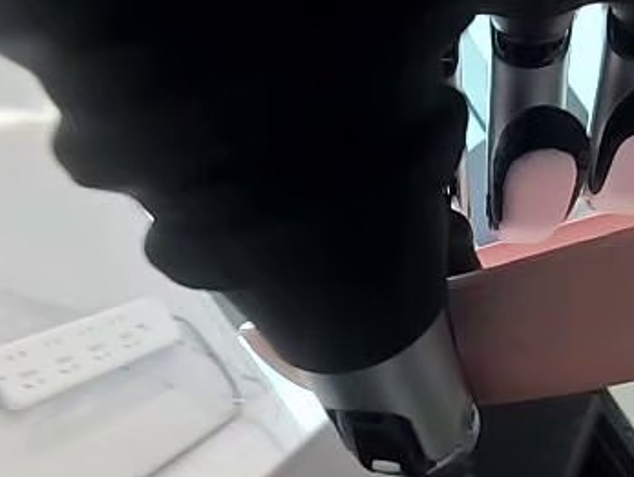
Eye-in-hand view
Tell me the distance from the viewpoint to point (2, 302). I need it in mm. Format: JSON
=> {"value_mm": 637}
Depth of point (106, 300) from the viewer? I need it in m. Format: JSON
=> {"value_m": 0.69}
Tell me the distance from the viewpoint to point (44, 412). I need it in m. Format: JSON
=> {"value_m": 0.63}
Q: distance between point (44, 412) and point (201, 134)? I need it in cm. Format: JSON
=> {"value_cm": 67}
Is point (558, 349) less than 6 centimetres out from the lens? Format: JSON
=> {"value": false}
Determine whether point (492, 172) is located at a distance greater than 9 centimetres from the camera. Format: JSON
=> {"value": true}
